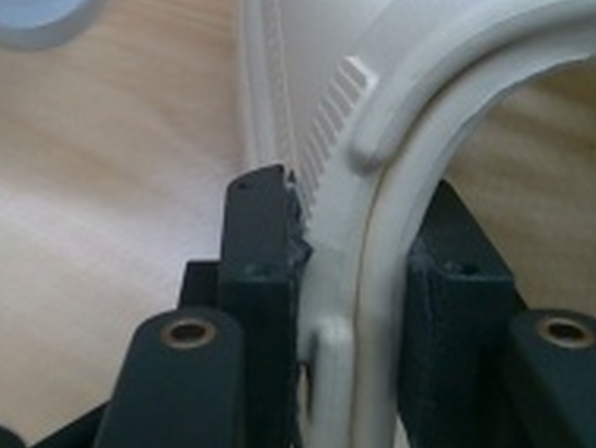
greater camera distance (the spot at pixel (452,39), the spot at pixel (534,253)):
spot at pixel (534,253)
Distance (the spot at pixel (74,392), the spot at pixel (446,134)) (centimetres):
14.3
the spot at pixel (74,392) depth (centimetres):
18.9
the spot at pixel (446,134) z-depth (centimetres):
8.4
